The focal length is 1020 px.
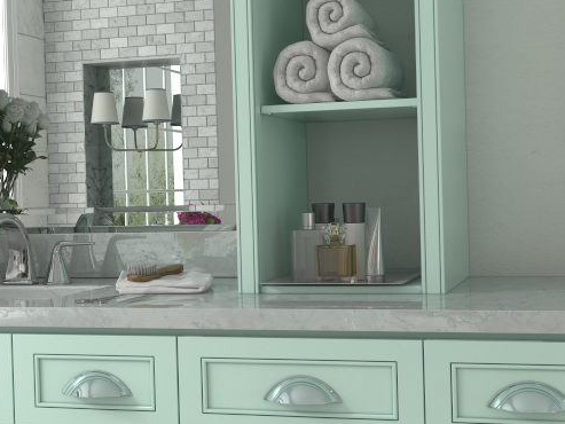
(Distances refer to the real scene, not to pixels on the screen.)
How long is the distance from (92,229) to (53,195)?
17 cm

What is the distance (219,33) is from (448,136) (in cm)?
84

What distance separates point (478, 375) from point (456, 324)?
109mm

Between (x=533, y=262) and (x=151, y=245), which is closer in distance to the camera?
(x=533, y=262)

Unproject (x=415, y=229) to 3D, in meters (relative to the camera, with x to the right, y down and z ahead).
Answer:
(0.36, 0.05, 2.76)

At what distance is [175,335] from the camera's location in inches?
88.3

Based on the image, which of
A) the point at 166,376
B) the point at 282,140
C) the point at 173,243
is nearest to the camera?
the point at 166,376

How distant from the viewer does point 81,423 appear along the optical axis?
227 cm

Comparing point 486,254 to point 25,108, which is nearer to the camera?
point 486,254

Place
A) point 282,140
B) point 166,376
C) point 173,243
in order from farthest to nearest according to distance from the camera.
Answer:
point 173,243 → point 282,140 → point 166,376

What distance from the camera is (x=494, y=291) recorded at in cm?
233

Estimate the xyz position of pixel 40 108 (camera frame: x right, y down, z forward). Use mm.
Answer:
(-731, -314, 3096)

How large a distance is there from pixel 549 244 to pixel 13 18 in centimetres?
173

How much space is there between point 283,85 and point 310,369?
2.35 ft

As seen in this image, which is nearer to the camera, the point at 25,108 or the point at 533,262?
the point at 533,262

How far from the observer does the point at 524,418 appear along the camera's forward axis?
198 cm

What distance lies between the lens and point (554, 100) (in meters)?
2.64

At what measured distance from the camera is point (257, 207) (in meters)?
2.44

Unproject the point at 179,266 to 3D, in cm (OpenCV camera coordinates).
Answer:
(-27, 14, 270)

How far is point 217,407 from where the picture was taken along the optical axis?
2181mm

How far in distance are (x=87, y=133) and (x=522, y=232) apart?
4.28 ft

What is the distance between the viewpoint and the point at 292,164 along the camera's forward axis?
2724 millimetres

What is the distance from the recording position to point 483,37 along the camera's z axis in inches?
106
